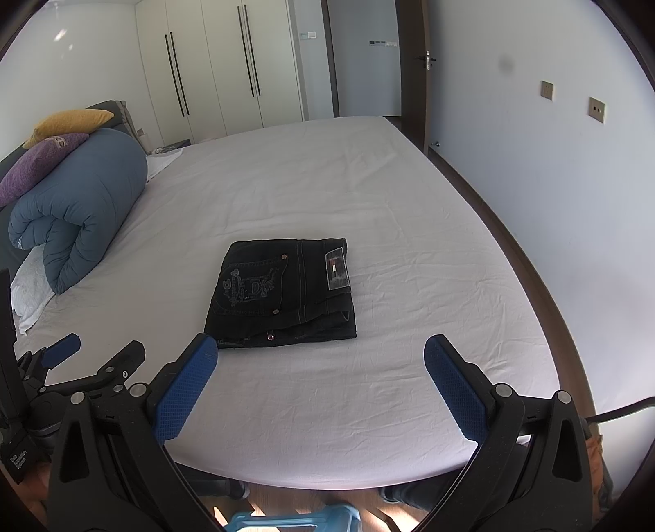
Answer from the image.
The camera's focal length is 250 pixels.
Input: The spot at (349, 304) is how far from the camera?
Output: 37.8 centimeters
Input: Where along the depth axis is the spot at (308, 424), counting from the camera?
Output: 28.9 centimeters
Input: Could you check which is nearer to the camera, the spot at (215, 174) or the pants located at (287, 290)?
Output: The pants located at (287, 290)
